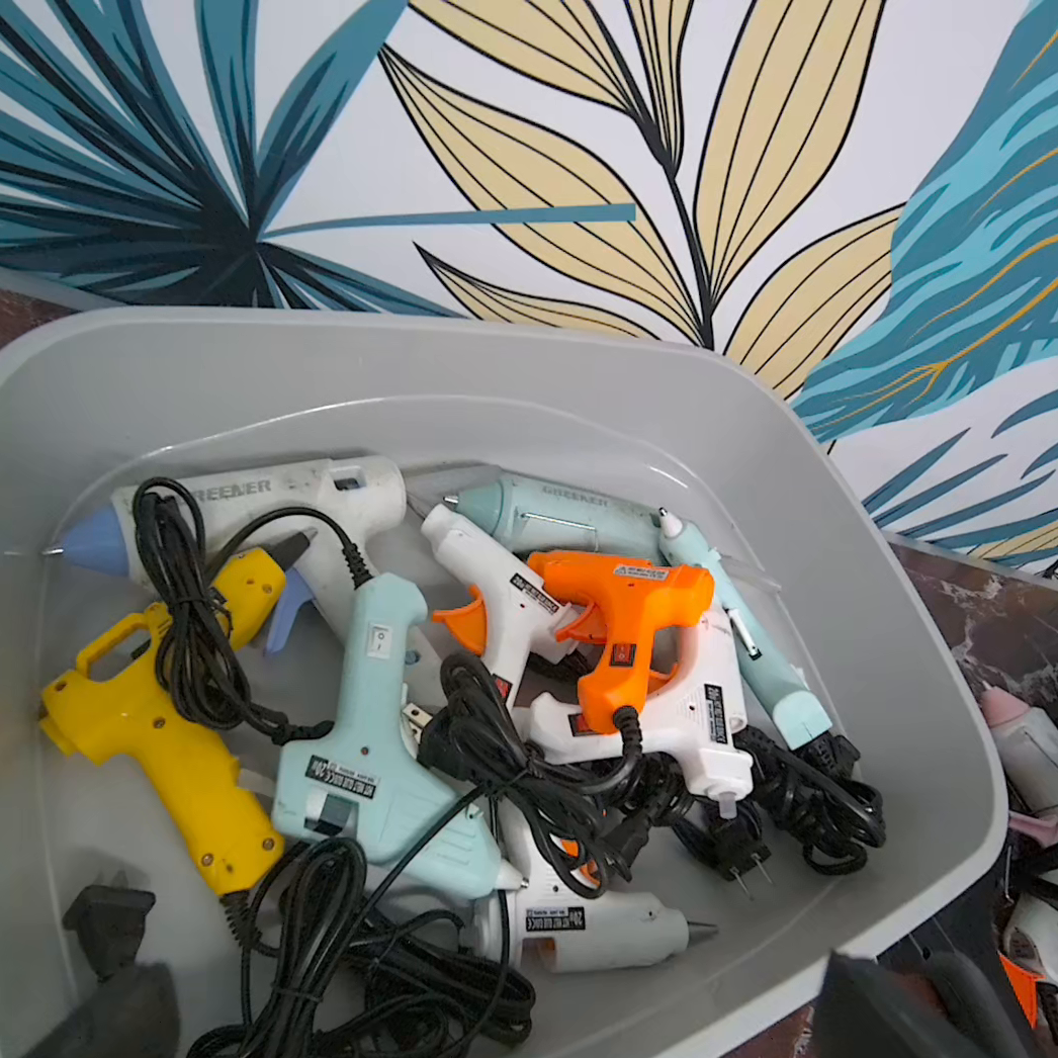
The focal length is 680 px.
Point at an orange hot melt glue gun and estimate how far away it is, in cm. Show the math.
Position in the image: (635, 596)
Edges: (583, 639), (713, 594)
Apparent size = sqrt((713 - 583)^2 + (639 - 594)^2) = 138 px
Real size: about 7.2 cm
Depth = focal length * real size / apparent size = 680 * 7.2 / 138 = 35.5 cm
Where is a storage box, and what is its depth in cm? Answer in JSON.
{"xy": [217, 389], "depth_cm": 32.8}
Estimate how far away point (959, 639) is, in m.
0.564
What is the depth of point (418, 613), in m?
0.309
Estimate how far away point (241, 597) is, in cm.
29.7
